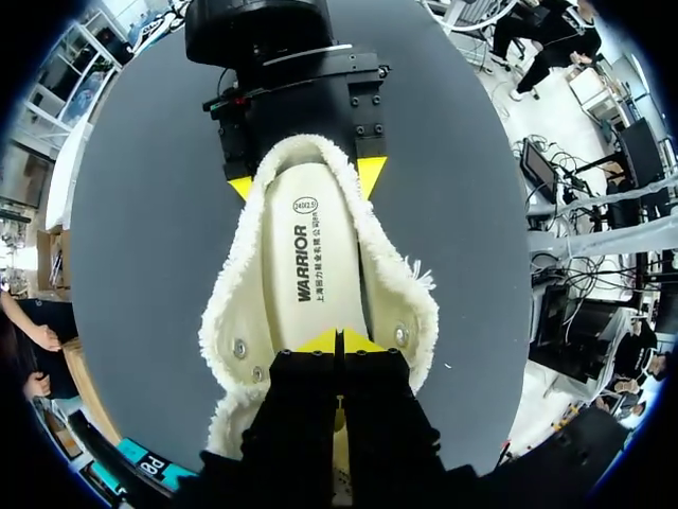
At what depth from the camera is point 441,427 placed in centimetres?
16.6

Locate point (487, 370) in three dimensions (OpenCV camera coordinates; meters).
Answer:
(0.154, 0.127, 0.172)

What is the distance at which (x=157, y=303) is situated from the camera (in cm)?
16.7

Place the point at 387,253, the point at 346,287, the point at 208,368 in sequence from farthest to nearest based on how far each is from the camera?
1. the point at 208,368
2. the point at 346,287
3. the point at 387,253

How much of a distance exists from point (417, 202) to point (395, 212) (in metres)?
0.023

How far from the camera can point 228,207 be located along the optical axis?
175 mm

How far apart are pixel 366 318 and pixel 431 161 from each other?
0.496 feet

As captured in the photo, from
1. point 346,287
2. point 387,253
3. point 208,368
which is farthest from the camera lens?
point 208,368

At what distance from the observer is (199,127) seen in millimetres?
180

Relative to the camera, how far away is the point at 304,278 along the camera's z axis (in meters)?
0.123

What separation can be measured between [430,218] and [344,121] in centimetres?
11.7

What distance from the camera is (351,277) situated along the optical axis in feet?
0.408

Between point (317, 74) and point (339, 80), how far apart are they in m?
0.100

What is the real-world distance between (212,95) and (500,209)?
0.340 metres

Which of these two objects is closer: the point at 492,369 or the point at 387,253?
the point at 387,253

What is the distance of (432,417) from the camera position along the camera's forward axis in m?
0.167

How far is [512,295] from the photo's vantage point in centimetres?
17.7

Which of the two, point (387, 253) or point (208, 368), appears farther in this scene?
point (208, 368)

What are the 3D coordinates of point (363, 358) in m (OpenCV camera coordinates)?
(0.008, 0.039, 0.073)

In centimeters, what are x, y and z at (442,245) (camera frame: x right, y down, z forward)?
(8.6, -0.3, 17.8)

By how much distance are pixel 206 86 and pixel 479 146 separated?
1.073ft

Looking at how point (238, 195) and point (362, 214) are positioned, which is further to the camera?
point (238, 195)

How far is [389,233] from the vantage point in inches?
6.99
